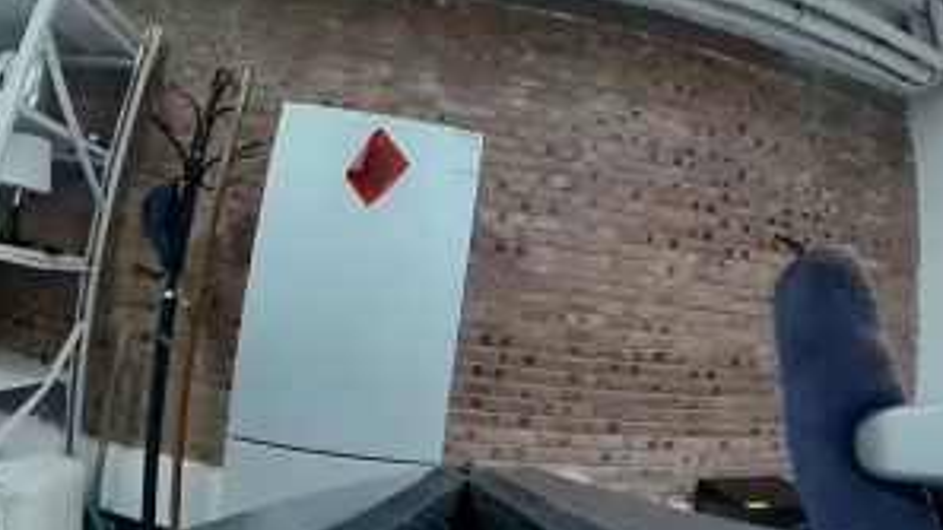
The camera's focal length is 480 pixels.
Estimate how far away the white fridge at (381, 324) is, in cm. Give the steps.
True size: about 51.9 cm
Edges: (246, 305), (460, 336)
Size in the image = sqrt((460 - 246)^2 + (336 - 305)^2) = 216 px
Depth = focal length * true size / size in the image = 480 * 51.9 / 216 = 115.3 cm
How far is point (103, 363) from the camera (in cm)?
158.1
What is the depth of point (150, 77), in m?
1.75
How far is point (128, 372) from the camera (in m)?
1.59
